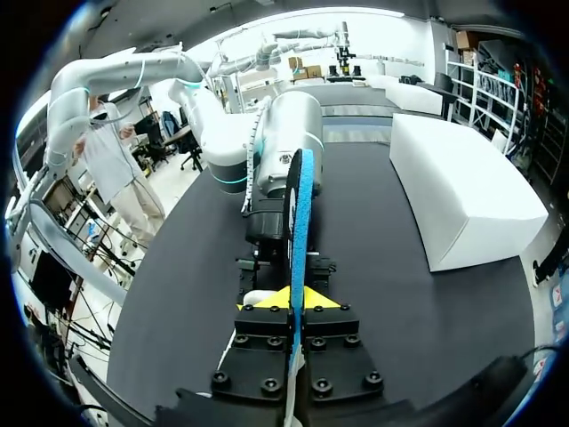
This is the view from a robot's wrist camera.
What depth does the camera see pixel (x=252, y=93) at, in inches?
Roughly 135.1 in from the viewpoint.
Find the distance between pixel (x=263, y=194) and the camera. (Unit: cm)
That's 26.7 cm.
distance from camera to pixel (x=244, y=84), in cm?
Maybe 339.5 cm.
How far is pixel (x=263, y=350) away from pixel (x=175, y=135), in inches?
Close to 83.8 in.
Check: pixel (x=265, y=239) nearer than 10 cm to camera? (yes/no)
No.
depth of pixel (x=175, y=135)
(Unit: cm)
Somewhere near 150.4 cm.
